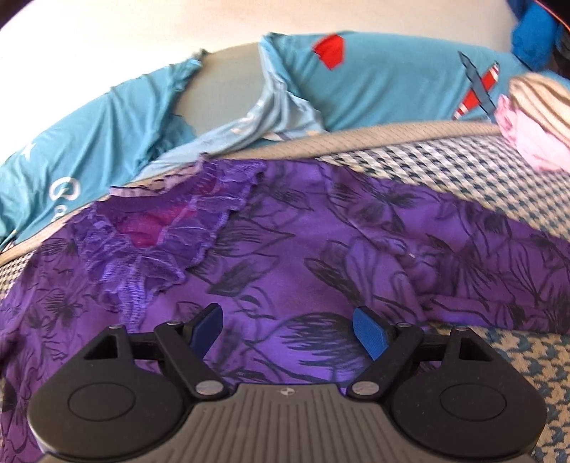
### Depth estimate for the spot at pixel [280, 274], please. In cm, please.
It's about 19.9 cm away.

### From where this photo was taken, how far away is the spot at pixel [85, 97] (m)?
Around 0.321 m.

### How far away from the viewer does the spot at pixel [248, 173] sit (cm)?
Its depth is about 29.7 cm.

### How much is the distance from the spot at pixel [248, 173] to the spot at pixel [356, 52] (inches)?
I'd say 9.9 in.

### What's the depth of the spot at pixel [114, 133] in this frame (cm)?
About 30.6 cm.

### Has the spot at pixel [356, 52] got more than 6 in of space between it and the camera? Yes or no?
Yes.

